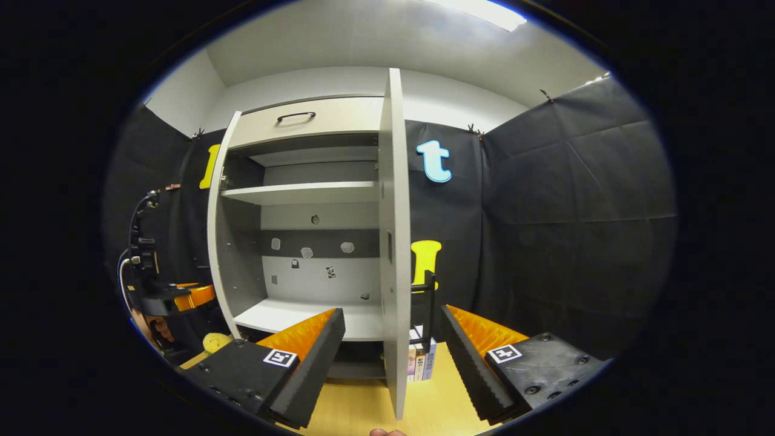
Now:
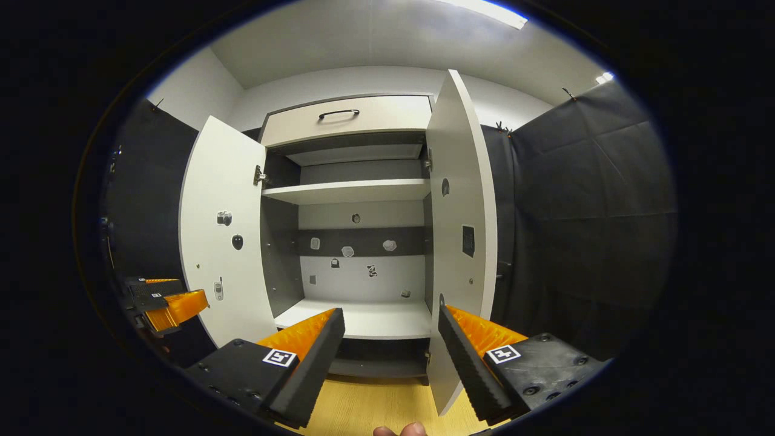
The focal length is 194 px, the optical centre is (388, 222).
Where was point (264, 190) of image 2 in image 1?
[223, 191]
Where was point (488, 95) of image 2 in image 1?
[464, 97]
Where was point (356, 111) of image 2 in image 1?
[312, 114]
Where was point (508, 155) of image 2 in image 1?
[477, 157]
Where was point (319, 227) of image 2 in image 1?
[280, 228]
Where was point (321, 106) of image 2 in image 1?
[285, 107]
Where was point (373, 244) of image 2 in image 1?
[332, 246]
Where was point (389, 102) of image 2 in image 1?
[347, 104]
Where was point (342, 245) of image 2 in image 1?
[302, 246]
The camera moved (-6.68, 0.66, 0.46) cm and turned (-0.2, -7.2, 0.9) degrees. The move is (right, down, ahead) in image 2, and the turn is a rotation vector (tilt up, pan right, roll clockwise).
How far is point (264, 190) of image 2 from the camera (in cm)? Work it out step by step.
Same point in image 1: (223, 191)
Lens distortion: too large to triangulate
Depth by eye ~ 45.2 cm
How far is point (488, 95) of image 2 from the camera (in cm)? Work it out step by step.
Same point in image 1: (464, 97)
Lens distortion: too large to triangulate
Depth by eye ~ 112.9 cm
